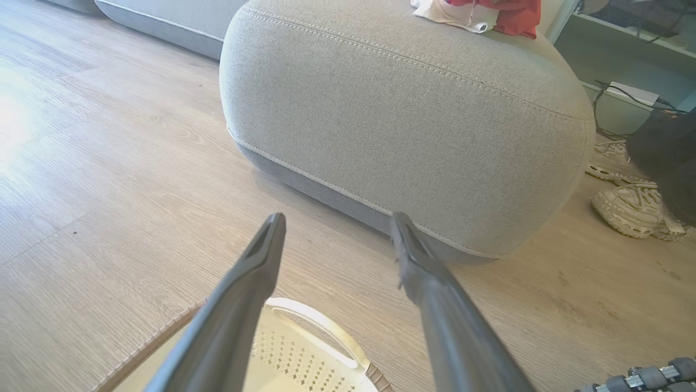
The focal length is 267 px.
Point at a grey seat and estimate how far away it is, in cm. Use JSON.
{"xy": [408, 109], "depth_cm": 33.4}
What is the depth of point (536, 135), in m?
0.29
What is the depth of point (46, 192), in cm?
48.3
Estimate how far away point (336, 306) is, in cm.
43.1
